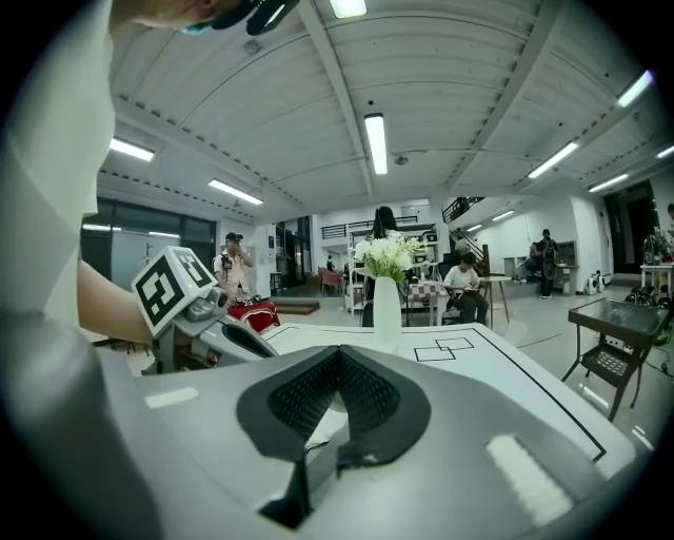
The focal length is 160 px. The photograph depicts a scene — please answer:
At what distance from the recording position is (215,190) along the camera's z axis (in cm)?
270.8

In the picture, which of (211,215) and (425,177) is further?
(211,215)

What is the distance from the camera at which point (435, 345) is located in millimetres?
389

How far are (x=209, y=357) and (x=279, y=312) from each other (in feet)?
12.661

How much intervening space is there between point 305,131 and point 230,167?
1.346 meters

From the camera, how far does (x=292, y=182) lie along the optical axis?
2.990m

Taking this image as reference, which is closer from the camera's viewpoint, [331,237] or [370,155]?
[370,155]

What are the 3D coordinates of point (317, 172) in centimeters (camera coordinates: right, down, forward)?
(-41.1, -178.4, 270.1)

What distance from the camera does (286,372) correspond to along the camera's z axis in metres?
0.068

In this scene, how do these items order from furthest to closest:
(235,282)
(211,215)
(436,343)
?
(211,215) > (235,282) > (436,343)

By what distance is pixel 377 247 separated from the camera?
0.377 metres

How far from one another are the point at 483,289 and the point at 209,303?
308.3 cm

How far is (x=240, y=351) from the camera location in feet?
0.450

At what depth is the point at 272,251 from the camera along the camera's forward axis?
191.99 inches

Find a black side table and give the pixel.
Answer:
(616, 322)

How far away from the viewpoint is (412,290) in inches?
72.31

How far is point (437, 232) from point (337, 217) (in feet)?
8.369

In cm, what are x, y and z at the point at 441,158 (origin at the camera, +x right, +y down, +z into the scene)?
(181.5, -193.7, 220.7)
